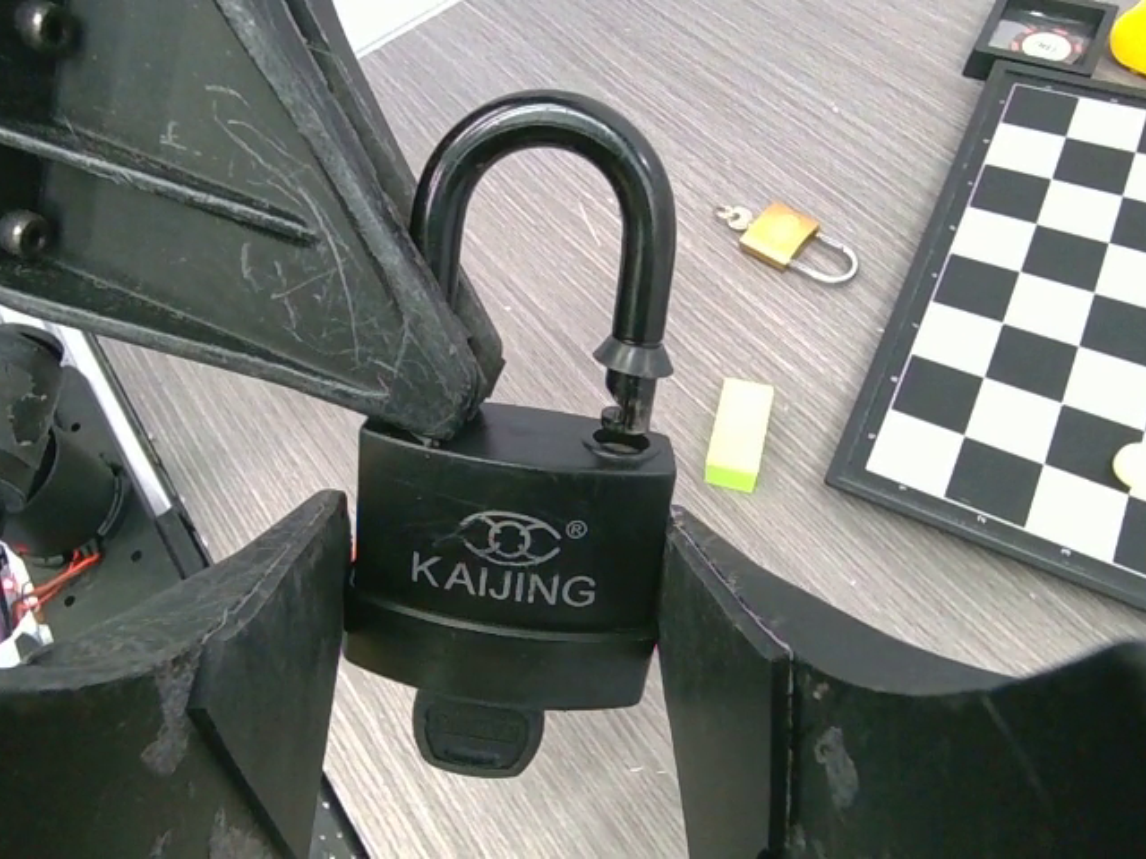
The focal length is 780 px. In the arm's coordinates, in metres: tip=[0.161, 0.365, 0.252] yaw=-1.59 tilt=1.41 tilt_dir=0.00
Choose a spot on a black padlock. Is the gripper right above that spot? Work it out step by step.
Black padlock: pixel (511, 514)
Spot straight below the gripper: (502, 518)
Gap right in the image ≈ 0.005 m
Gap up in the image ≈ -0.010 m
Image right, in the arm's axes = (cos(yaw), sin(yaw)) = (cos(-1.59), sin(-1.59)) = (-0.019, -1.000)
Image up, in the arm's axes = (-sin(yaw), cos(yaw)) = (1.000, -0.019)
Move = gap right · image right + gap up · image up = 0.005 · (-0.019, -1.000) + (-0.010) · (1.000, -0.019) = (-0.010, -0.005) m
Target = tip + move = (0.161, 0.365) + (-0.010, -0.005) = (0.151, 0.360) m
Distance to move = √((-0.010)² + (-0.005)²) = 0.011 m
Lined up (within 0.02 m)? 0.011 < 0.02, so yes
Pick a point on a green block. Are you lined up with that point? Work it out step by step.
Green block: pixel (738, 439)
Spot straight below the gripper: (502, 518)
Gap right in the image ≈ 0.082 m
Gap up in the image ≈ 0.127 m
Image right, in the arm's axes = (cos(yaw), sin(yaw)) = (cos(-1.59), sin(-1.59)) = (-0.019, -1.000)
Image up, in the arm's axes = (-sin(yaw), cos(yaw)) = (1.000, -0.019)
Move = gap right · image right + gap up · image up = 0.082 · (-0.019, -1.000) + 0.127 · (1.000, -0.019) = (0.125, -0.084) m
Target = tip + move = (0.161, 0.365) + (0.125, -0.084) = (0.286, 0.281) m
Distance to move = √(0.125² + (-0.084)²) = 0.151 m
Lined up (within 0.02 m)? 0.151 ≥ 0.02, so no
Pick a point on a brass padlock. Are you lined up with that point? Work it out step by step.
Brass padlock: pixel (774, 231)
Spot straight below the gripper: (502, 518)
Gap right in the image ≈ 0.122 m
Gap up in the image ≈ 0.266 m
Image right, in the arm's axes = (cos(yaw), sin(yaw)) = (cos(-1.59), sin(-1.59)) = (-0.019, -1.000)
Image up, in the arm's axes = (-sin(yaw), cos(yaw)) = (1.000, -0.019)
Move = gap right · image right + gap up · image up = 0.122 · (-0.019, -1.000) + 0.266 · (1.000, -0.019) = (0.264, -0.127) m
Target = tip + move = (0.161, 0.365) + (0.264, -0.127) = (0.425, 0.238) m
Distance to move = √(0.264² + (-0.127)²) = 0.293 m
Lined up (within 0.02 m)? 0.293 ≥ 0.02, so no
